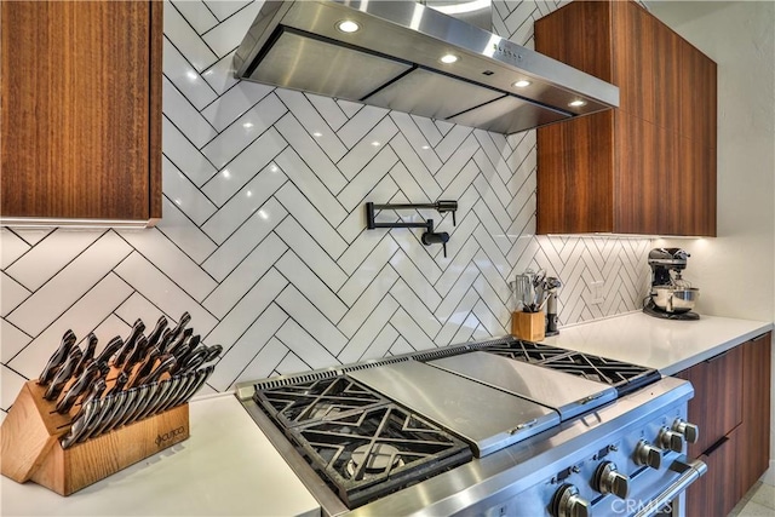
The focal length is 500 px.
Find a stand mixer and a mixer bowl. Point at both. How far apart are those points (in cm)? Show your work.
Stand mixer: at (670, 286), depth: about 284.9 cm
Mixer bowl: at (675, 298), depth: about 281.0 cm
Difference in the image plane: about 6.6 cm
Depth difference = 284.9 - 281.0 = 3.9 cm
Straight-line distance = sqrt(difference in the image plane^2 + depth difference^2) = sqrt(6.6^2 + 3.9^2) = 7.7 cm
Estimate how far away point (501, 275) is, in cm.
228.1
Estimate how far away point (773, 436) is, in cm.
275.5
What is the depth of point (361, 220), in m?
1.864
